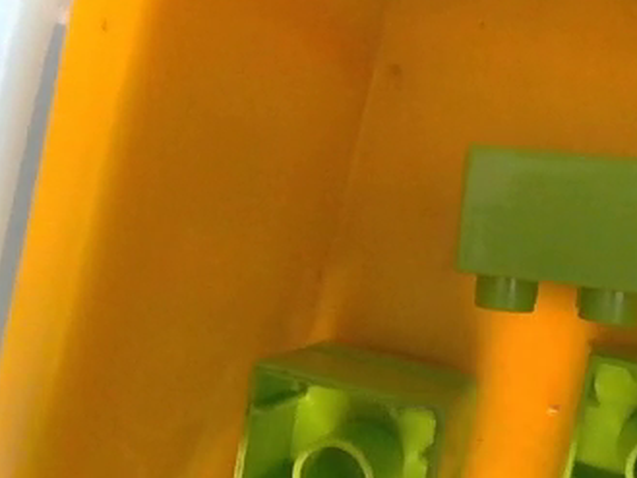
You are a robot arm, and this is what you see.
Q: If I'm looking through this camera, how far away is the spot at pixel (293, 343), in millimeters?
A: 137
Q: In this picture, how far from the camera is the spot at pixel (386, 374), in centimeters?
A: 12.5
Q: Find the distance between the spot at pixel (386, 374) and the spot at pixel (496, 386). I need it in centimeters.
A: 2.7
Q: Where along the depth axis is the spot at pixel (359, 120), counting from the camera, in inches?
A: 5.5
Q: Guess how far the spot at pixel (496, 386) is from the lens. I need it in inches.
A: 5.5
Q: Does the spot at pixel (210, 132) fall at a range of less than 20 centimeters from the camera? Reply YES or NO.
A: YES
